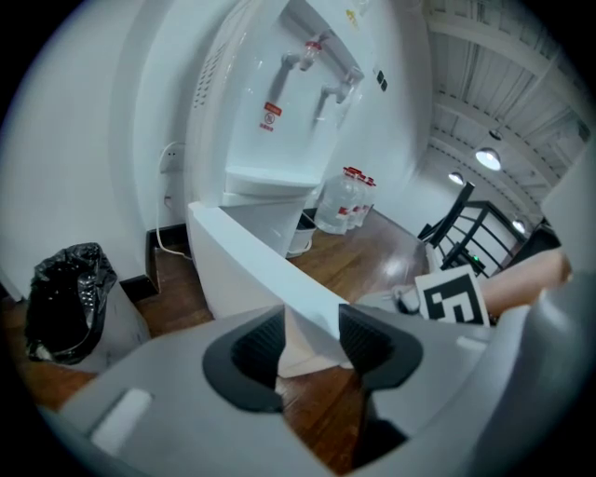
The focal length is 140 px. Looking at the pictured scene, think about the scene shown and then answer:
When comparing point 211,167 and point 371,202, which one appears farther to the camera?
point 371,202

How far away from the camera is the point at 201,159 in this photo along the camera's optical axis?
5.93 inches

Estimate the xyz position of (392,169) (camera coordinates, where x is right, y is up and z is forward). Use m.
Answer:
(1.416, 1.035, 1.827)

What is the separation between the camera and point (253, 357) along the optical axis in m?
0.07

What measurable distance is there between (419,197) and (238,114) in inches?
185.60

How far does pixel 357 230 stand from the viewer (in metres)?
1.30

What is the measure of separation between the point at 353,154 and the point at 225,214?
1.23m

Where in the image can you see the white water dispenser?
[280, 113]

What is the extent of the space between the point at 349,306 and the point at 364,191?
110.8cm

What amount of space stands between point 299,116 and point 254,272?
276 mm

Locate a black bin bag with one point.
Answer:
(65, 299)

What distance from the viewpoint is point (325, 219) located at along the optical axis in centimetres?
102.3

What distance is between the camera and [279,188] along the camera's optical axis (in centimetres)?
22.7

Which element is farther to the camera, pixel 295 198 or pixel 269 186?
pixel 295 198

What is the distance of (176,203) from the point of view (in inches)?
16.92

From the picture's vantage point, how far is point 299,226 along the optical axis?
741 millimetres

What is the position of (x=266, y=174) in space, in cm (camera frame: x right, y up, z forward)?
(-5.6, 9.9, 21.2)

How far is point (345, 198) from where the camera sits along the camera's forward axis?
927mm

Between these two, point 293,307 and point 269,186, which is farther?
point 269,186
